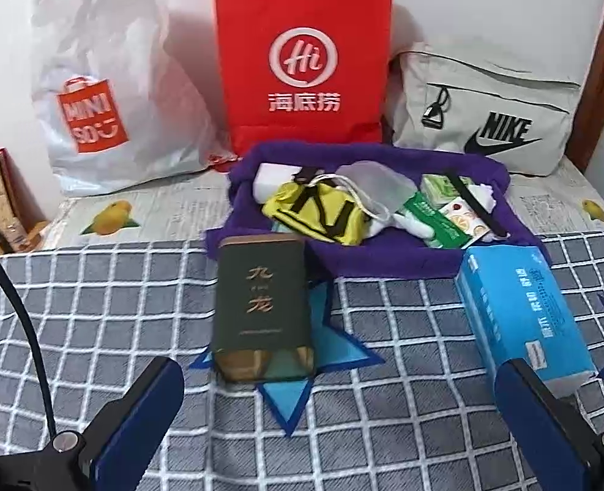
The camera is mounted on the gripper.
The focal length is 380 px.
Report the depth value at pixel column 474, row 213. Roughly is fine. Estimated at 0.42 metres.
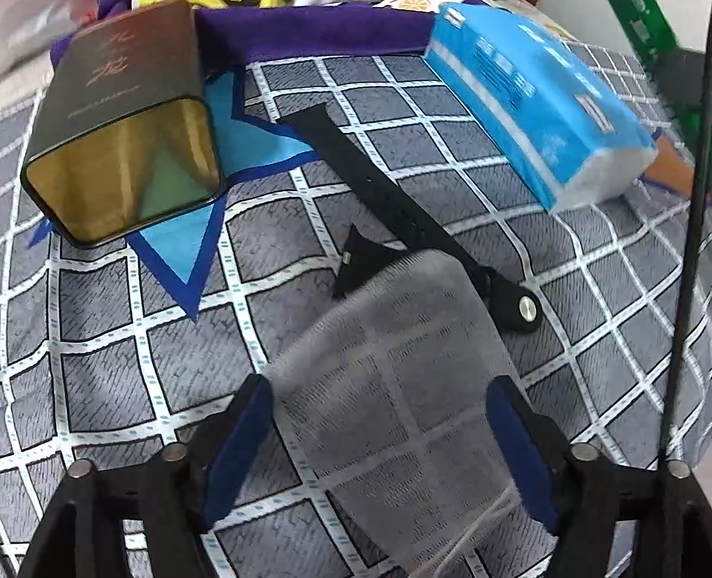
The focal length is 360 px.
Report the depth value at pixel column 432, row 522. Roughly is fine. Estimated at 0.11 metres.
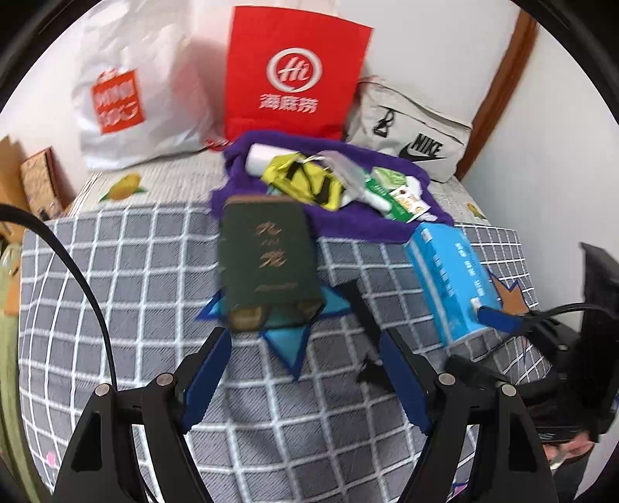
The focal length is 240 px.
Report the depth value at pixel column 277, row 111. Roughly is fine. Estimated at 0.35 metres.
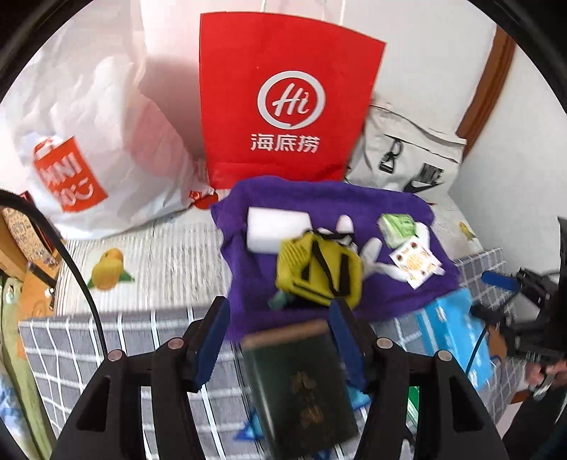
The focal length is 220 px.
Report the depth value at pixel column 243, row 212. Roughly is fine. Estimated at 0.27 metres.
